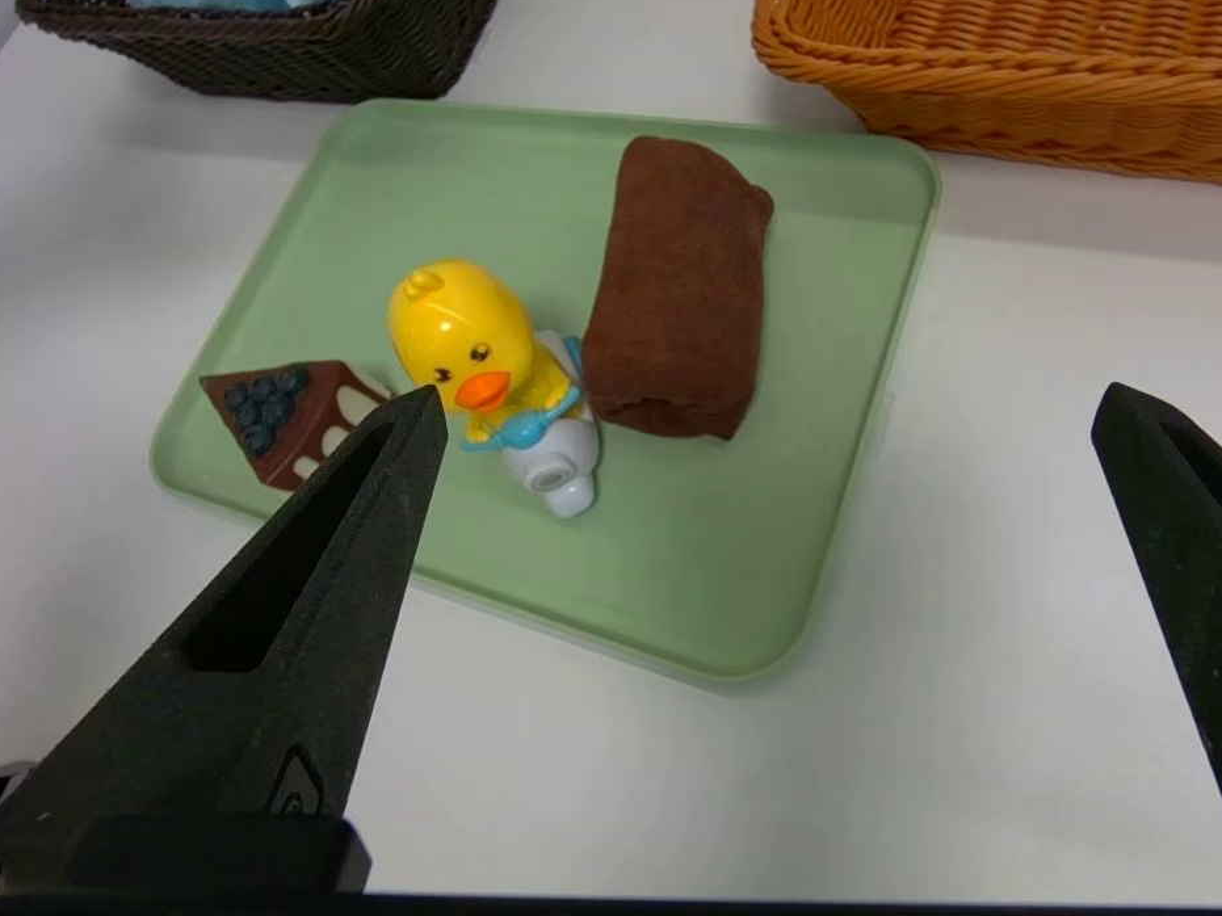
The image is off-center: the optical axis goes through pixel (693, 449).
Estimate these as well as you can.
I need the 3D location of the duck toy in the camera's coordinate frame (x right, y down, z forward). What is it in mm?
(-71, -30, 318)
